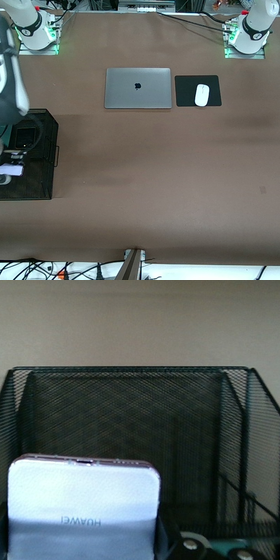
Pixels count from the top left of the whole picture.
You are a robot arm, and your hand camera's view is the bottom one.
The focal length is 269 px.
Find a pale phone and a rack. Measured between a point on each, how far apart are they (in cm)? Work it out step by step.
Pale phone: pixel (84, 518), depth ≈ 13.6 cm
Rack: pixel (122, 414), depth ≈ 34.0 cm
Offset across the image ≈ 6.3 cm
Depth offset = 34.0 − 13.6 = 20.4 cm
Straight-line distance = √(offset across the image² + depth offset²) = √(6.3² + 20.4²) = 21.4 cm
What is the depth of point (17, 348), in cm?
33.0
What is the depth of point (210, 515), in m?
0.357
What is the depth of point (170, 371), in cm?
33.5
